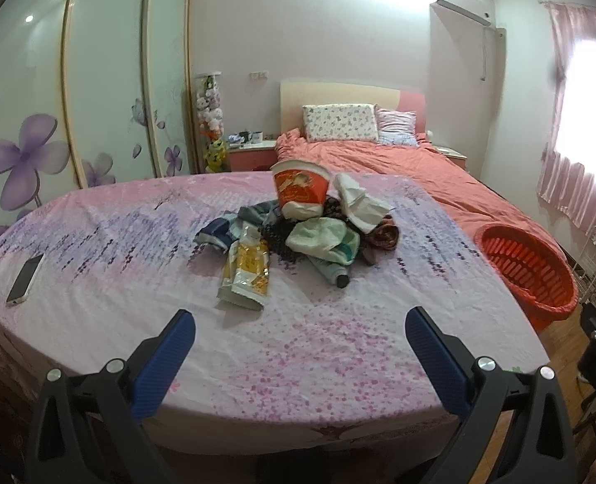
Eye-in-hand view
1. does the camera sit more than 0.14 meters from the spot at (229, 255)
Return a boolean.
true
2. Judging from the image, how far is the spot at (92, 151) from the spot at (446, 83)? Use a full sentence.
The vector from the spot at (92, 151) to the spot at (446, 83) has a length of 3.15 meters.
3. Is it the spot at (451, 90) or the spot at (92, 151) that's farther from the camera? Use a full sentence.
Comparing the spot at (92, 151) and the spot at (451, 90), the more distant object is the spot at (451, 90).
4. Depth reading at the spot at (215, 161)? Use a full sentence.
The range from the camera to the spot at (215, 161) is 2.22 meters.
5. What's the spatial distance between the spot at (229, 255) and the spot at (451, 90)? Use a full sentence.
The estimated distance from the spot at (451, 90) to the spot at (229, 255) is 3.03 meters.
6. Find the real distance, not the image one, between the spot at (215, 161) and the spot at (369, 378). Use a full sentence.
The spot at (369, 378) lies at a distance from the spot at (215, 161) of about 2.35 meters.
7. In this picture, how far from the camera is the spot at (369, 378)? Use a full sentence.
From where the picture was taken, the spot at (369, 378) is about 0.20 meters away.
